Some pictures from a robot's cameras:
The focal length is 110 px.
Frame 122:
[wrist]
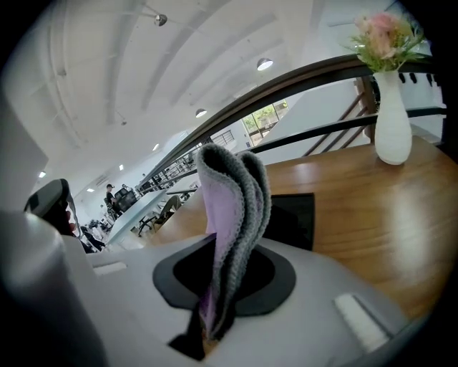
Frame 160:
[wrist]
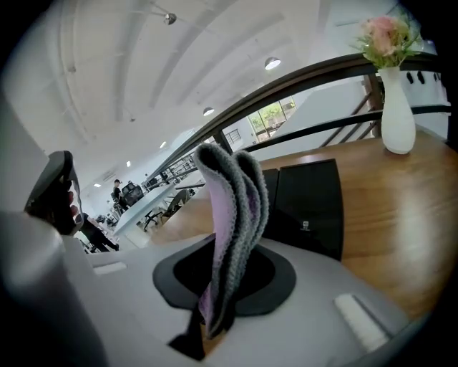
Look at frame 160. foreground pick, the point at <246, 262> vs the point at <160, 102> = point at <246, 262>
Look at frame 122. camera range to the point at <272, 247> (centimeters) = 7.3
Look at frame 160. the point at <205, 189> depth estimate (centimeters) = 53.0
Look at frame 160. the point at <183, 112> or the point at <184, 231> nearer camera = point at <184, 231>
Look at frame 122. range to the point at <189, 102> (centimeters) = 441.6
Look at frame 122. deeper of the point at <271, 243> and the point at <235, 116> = point at <235, 116>
